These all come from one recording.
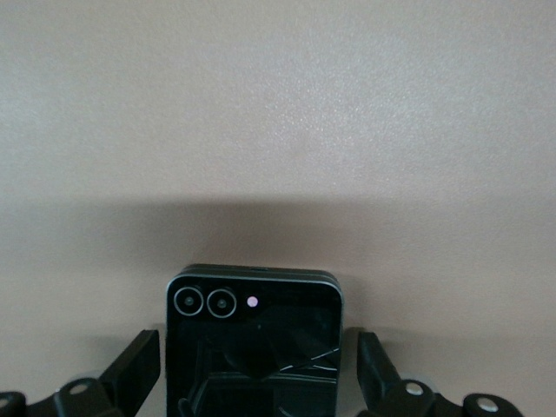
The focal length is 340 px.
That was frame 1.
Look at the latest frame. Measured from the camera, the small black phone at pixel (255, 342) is 13 centimeters away.
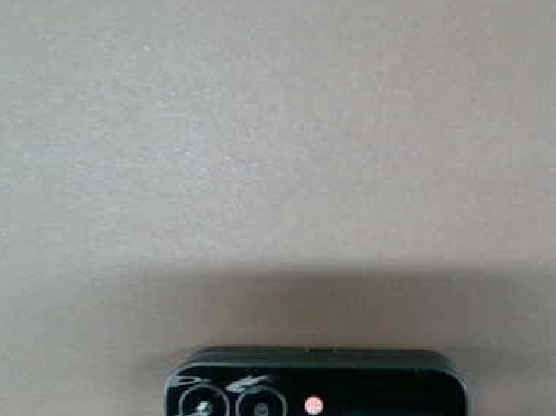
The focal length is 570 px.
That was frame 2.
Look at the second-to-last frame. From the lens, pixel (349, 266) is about 14 centimeters away.
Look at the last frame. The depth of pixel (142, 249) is 16 centimeters.
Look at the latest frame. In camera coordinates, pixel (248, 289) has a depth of 15 centimeters.
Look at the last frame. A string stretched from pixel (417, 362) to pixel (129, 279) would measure 8 centimeters.
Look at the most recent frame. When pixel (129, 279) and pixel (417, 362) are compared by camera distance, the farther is pixel (129, 279).
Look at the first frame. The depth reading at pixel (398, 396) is 10 centimeters.
